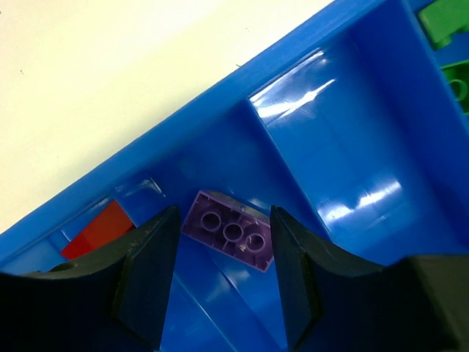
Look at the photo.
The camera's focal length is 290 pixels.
Splitting the photo down the middle, which half would be safe to throw away if the green plastic brick at (445,17) is needed, left or right?

left

As the wrist camera sees it, which direction, right or left, takes the gripper away from contact with the green plastic brick at (445,17)?

left

If the blue tray at (339,128) were slid straight up to the top edge of the photo, would it still be in the right half?

yes

